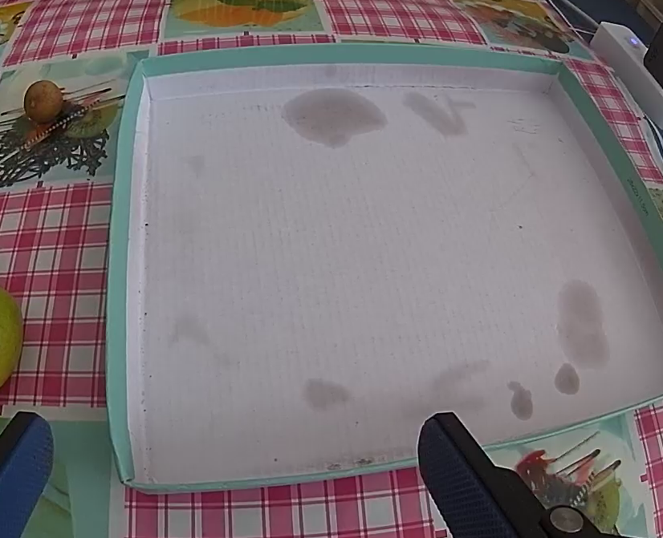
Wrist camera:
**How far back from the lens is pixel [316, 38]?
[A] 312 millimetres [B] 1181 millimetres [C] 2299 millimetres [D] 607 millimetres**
[A] 312 millimetres

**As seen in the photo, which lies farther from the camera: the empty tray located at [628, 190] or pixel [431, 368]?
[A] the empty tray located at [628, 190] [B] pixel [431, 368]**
[A] the empty tray located at [628, 190]

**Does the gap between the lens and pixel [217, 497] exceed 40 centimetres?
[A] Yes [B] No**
[B] No

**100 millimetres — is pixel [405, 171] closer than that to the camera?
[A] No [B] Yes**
[A] No

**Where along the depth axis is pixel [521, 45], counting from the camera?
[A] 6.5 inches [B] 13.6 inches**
[B] 13.6 inches

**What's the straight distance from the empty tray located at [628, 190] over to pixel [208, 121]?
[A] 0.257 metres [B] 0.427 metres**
[A] 0.257 metres

